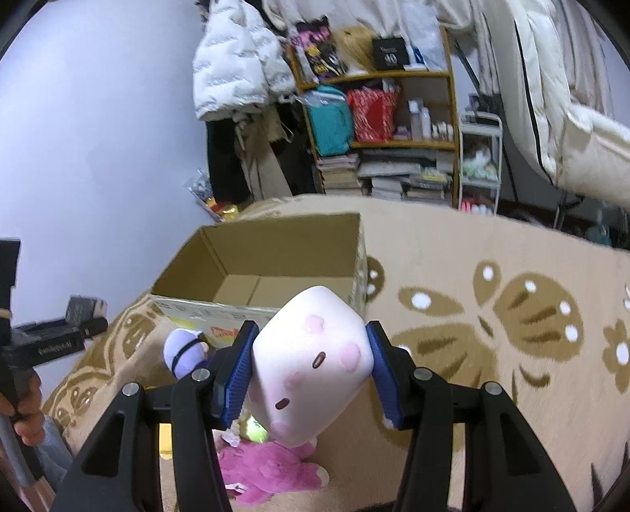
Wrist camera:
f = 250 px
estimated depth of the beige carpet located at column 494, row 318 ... 25 centimetres
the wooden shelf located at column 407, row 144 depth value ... 97 centimetres
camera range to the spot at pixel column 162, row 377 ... 28 centimetres
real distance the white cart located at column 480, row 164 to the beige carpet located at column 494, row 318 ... 90 centimetres
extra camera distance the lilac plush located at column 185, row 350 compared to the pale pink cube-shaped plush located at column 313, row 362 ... 17 centimetres
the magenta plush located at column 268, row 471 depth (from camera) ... 14 centimetres
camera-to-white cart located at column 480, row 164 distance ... 85 centimetres
